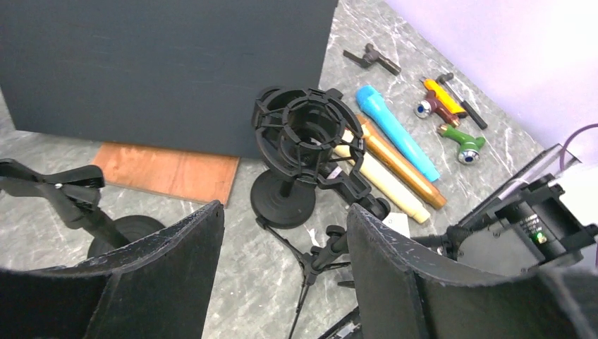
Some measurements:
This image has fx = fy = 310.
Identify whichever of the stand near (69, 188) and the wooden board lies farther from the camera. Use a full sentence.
Looking at the stand near (69, 188) and the wooden board, the one further back is the wooden board.

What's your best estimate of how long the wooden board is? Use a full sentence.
At full length, the wooden board measures close to 21 centimeters.

